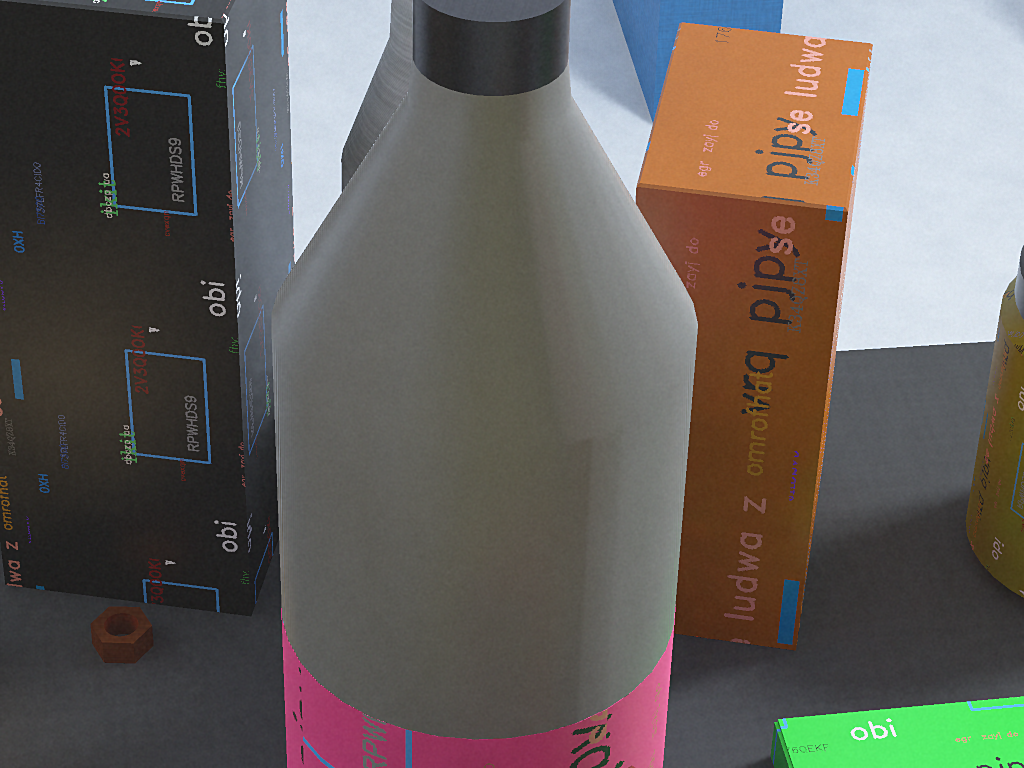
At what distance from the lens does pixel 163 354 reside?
772 millimetres

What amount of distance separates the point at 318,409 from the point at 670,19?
2.043 m

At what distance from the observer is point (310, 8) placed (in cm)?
277.5

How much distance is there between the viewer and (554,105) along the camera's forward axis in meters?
0.517

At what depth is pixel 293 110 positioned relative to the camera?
2.617 metres

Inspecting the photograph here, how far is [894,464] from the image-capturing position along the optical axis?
89.5 cm

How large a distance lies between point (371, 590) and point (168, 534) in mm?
270

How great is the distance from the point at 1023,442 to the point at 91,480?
277mm

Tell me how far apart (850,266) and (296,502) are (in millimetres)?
1905

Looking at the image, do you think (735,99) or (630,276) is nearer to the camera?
(630,276)

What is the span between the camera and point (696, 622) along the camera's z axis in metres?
0.822

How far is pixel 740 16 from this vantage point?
2.549 metres

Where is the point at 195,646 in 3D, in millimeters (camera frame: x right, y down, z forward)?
(-95, 79, 818)

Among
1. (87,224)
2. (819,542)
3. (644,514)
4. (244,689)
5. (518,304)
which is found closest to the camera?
(518,304)

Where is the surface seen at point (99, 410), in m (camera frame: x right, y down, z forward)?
(-0.120, 0.008, 0.788)

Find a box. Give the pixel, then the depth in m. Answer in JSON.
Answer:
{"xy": [758, 301], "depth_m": 0.747}

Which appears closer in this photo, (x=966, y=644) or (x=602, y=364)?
(x=602, y=364)

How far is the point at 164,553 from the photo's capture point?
0.818m
